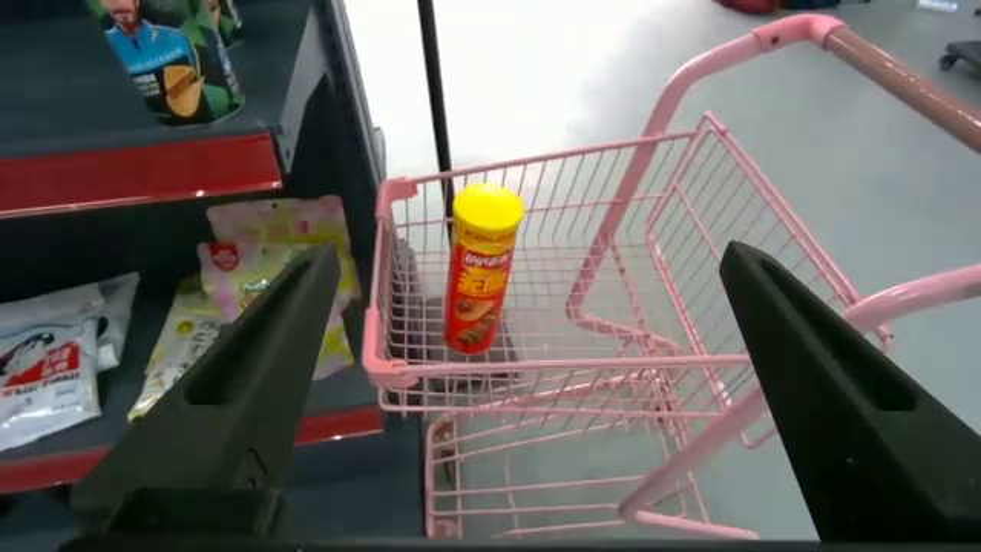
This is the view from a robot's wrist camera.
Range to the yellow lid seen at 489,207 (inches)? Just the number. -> 19.0
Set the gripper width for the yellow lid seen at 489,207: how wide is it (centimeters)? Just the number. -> 6.5
